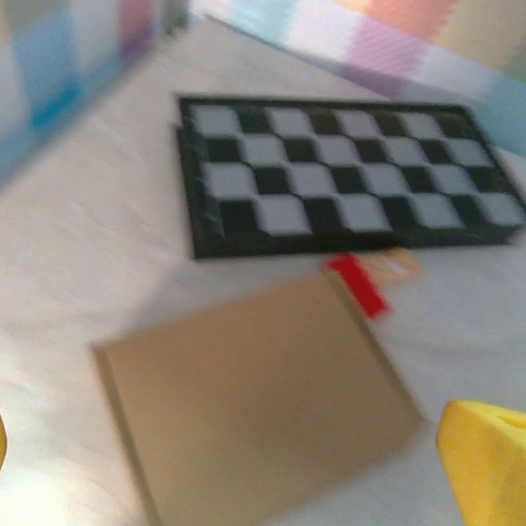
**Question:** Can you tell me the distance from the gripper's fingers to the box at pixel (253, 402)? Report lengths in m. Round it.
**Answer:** ~0.21 m.

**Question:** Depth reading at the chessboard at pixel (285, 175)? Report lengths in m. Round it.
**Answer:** ~0.41 m.

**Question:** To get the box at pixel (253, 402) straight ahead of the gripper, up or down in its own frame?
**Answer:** Down.

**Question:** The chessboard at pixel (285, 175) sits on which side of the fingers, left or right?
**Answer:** Right.

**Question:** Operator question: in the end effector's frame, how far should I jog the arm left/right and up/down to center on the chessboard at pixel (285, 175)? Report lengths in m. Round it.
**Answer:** 0.06 m to the right / 0.03 m down.

